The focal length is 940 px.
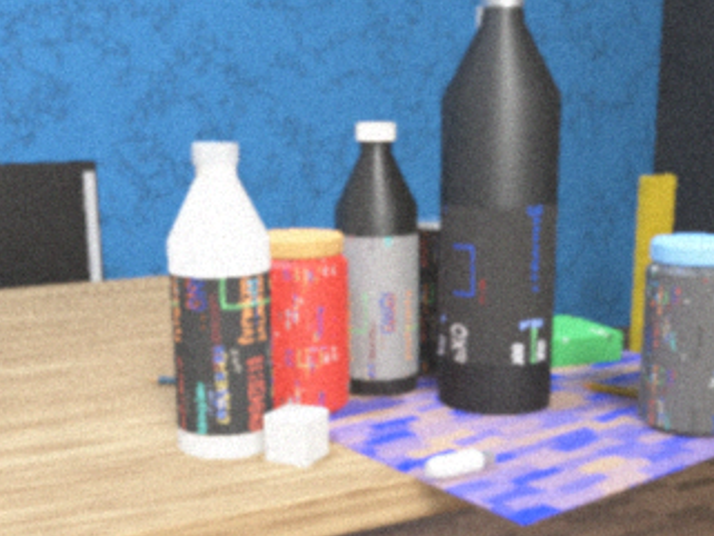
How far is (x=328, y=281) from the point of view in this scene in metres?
0.69

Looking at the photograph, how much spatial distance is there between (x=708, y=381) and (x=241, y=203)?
0.33 meters

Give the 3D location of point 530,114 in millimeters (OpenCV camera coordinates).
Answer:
(120, -106, 673)

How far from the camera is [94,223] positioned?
7.685 ft

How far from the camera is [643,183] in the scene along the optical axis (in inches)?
111.95

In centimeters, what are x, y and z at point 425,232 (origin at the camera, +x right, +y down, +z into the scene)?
(5.7, -2.9, 79.0)

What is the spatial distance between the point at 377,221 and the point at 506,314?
124mm

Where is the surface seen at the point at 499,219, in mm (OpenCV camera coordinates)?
(101, -34, 681)

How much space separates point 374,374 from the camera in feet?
2.46

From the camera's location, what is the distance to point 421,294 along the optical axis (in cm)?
80.0

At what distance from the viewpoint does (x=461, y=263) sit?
69.8 centimetres

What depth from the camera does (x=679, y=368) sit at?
64.3 cm

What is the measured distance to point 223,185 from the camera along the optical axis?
61.0cm

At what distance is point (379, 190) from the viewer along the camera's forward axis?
0.74m
